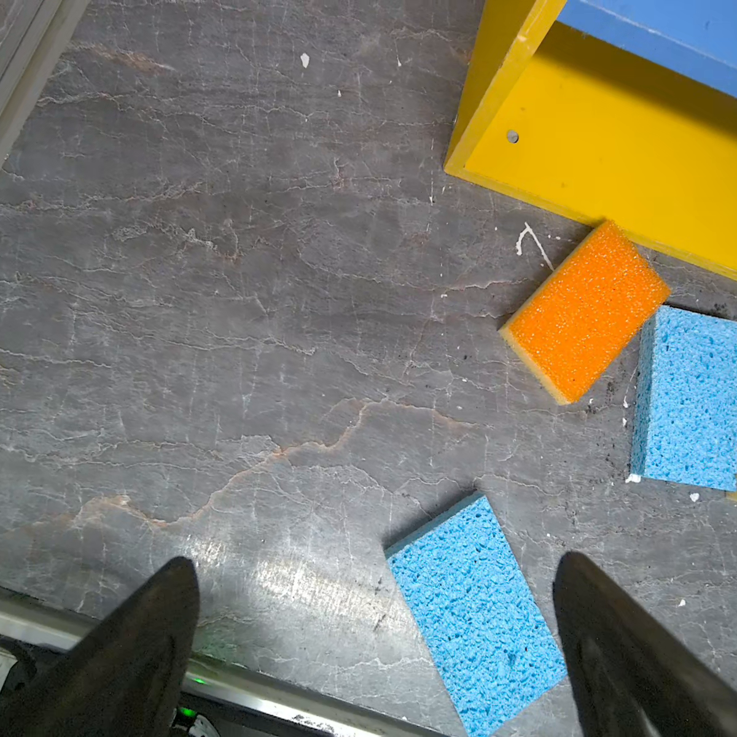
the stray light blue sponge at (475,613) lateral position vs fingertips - right by 64 millimeters
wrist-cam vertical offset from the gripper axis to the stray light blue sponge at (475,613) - down by 172 millimeters
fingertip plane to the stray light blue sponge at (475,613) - 103 millimeters
